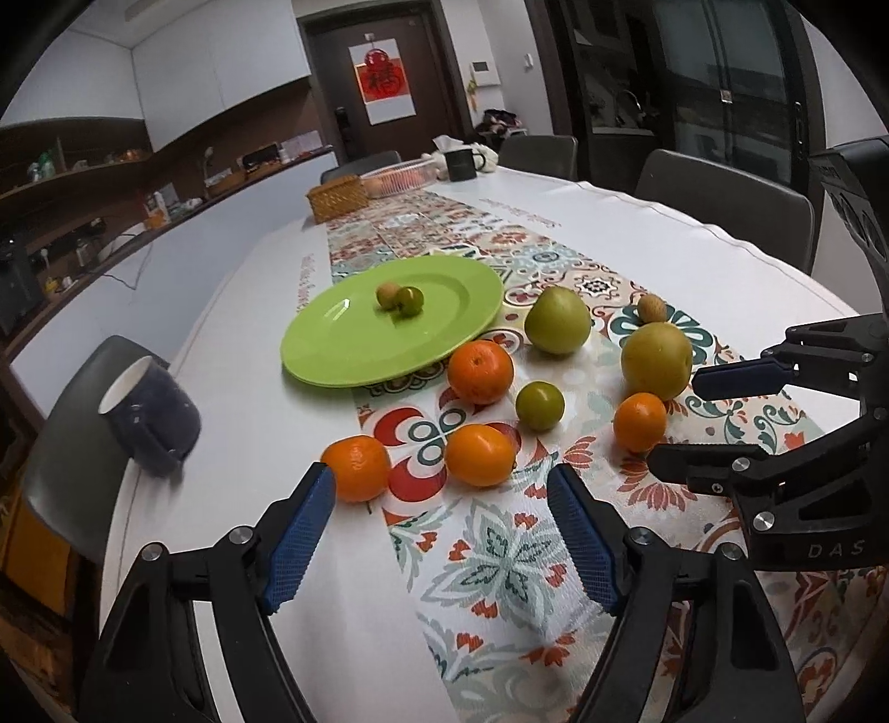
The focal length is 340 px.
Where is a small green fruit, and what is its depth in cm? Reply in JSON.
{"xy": [539, 406], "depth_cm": 18.8}
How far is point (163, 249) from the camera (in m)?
1.072
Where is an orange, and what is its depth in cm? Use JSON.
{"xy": [479, 454], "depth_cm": 16.7}
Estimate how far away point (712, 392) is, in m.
0.138
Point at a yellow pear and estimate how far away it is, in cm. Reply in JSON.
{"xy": [656, 362], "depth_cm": 16.8}
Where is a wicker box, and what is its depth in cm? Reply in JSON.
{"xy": [339, 198], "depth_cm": 83.1}
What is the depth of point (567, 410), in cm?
20.6
